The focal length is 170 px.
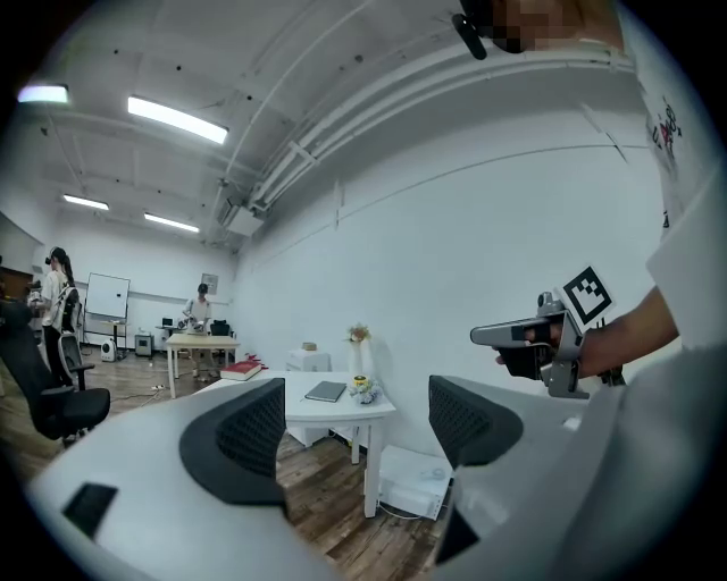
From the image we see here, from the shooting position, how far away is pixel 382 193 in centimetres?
142.8

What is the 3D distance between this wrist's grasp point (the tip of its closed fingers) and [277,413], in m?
0.065

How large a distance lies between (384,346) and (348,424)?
658 millimetres

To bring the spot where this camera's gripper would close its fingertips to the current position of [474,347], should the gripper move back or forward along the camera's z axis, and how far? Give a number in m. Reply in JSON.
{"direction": "forward", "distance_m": 0.727}

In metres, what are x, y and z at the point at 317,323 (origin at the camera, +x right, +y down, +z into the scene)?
(-0.465, 0.326, 1.737)

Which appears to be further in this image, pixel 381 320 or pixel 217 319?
pixel 217 319

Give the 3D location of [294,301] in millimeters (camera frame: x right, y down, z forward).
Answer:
(-861, 109, 2105)

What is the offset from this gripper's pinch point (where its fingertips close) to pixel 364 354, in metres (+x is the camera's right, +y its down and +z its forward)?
(0.007, 0.439, 1.205)

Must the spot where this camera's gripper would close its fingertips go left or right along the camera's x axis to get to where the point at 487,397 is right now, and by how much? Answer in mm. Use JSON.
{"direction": "right", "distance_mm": 42}

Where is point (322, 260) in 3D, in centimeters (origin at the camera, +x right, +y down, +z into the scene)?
(-44.2, -35.7, 184.1)

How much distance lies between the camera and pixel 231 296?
15.409ft

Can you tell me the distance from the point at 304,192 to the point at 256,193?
76.7cm

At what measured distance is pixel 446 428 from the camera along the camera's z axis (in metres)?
0.065

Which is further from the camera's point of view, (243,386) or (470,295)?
(470,295)

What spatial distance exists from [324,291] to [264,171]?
2.496 m

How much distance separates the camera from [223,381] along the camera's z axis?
0.766m

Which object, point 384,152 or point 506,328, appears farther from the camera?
point 384,152

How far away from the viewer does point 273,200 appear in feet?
7.441

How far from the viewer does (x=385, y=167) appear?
57.03 inches

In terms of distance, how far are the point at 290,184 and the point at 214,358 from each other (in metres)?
3.931

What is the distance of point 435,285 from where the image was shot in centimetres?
103.6

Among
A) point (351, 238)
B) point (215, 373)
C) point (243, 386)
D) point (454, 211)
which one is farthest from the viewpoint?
point (215, 373)

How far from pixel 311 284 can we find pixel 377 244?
3.026ft

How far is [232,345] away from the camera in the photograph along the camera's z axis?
2.156m

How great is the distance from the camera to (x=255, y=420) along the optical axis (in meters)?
0.050

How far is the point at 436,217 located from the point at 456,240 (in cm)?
22.7

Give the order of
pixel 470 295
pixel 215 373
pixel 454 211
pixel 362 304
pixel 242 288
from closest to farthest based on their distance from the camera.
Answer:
pixel 470 295 < pixel 454 211 < pixel 362 304 < pixel 215 373 < pixel 242 288
